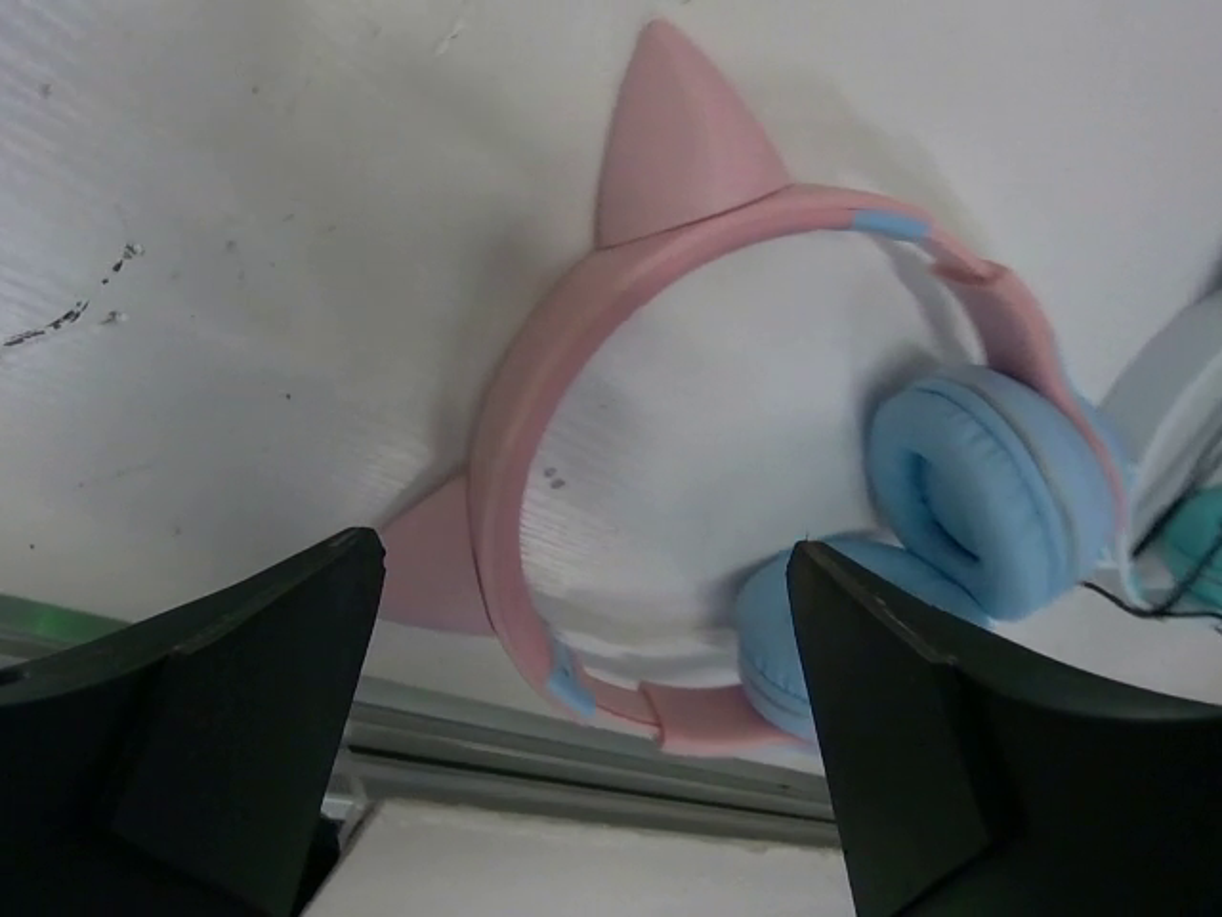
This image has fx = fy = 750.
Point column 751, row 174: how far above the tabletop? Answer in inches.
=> 0.8 inches
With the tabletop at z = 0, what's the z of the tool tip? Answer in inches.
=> 2.6 inches
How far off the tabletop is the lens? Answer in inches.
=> 7.0 inches
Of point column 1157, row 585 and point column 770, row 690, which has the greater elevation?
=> Point column 770, row 690
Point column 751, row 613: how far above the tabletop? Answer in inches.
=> 0.9 inches
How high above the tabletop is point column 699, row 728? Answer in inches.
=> 1.5 inches
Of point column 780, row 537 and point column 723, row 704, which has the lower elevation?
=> Point column 780, row 537
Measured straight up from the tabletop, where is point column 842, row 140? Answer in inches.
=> 0.0 inches
